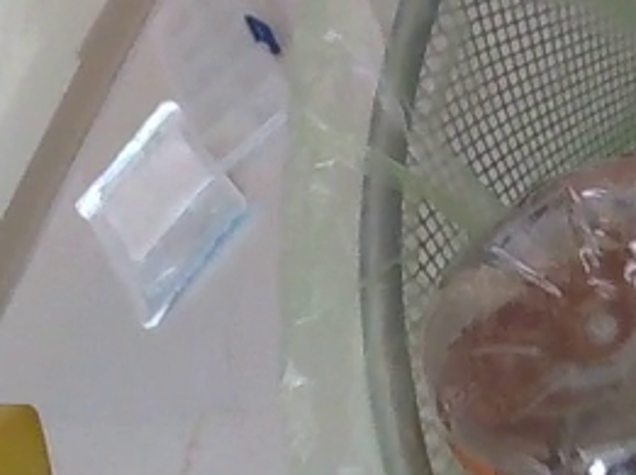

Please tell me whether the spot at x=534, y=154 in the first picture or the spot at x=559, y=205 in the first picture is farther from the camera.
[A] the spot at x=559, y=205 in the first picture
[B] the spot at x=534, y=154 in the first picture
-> [B] the spot at x=534, y=154 in the first picture
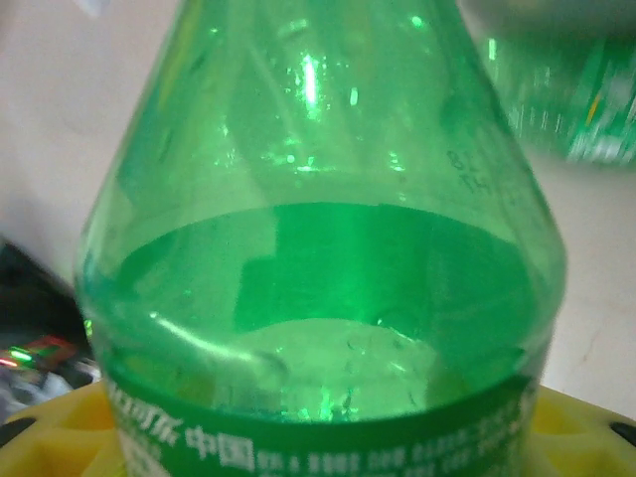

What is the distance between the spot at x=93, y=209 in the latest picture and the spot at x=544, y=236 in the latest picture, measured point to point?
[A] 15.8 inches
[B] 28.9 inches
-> [A] 15.8 inches
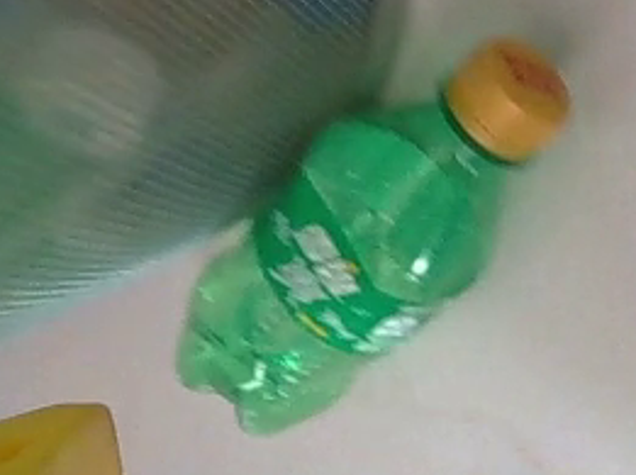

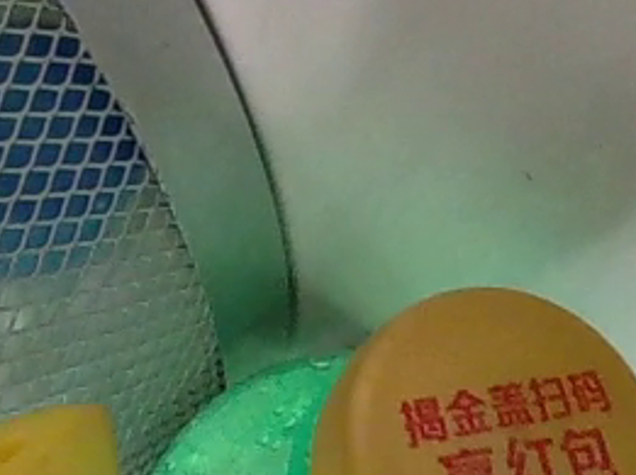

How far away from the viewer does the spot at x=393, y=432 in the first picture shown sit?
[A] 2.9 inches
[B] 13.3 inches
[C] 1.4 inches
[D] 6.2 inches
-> [D] 6.2 inches
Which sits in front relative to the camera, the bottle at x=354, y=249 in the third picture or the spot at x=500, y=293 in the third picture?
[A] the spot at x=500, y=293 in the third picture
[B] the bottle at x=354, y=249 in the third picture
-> [B] the bottle at x=354, y=249 in the third picture
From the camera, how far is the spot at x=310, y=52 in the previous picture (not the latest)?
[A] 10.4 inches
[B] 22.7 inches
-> [A] 10.4 inches
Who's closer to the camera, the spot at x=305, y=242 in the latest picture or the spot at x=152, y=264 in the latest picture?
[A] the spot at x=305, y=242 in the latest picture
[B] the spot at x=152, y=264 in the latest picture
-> [B] the spot at x=152, y=264 in the latest picture
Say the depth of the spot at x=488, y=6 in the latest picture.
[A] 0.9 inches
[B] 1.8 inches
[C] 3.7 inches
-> [C] 3.7 inches
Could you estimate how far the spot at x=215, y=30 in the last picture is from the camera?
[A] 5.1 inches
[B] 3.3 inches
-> [A] 5.1 inches
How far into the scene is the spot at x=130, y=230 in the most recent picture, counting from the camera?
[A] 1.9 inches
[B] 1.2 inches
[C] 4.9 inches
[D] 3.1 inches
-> [C] 4.9 inches
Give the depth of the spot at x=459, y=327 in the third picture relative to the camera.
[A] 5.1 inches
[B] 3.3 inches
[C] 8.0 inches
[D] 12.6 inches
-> [D] 12.6 inches
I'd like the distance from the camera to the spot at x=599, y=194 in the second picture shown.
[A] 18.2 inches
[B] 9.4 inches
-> [B] 9.4 inches
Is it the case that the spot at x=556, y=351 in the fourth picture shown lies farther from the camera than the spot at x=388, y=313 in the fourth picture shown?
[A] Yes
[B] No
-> [B] No
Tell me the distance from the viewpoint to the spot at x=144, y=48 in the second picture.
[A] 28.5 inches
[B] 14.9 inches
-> [B] 14.9 inches
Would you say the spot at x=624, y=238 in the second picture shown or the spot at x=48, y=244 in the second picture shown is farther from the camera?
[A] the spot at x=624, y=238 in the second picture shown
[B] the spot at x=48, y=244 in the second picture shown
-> [B] the spot at x=48, y=244 in the second picture shown
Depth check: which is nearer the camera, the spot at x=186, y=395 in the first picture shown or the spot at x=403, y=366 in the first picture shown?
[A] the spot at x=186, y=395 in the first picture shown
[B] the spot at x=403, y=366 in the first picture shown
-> [B] the spot at x=403, y=366 in the first picture shown
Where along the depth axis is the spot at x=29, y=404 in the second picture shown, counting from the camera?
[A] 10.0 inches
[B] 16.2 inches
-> [B] 16.2 inches
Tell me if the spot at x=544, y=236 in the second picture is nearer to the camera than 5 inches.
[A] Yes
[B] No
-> [B] No
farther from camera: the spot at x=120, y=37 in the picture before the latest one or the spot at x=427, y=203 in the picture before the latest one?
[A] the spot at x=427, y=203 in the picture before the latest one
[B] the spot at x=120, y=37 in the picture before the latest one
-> [A] the spot at x=427, y=203 in the picture before the latest one
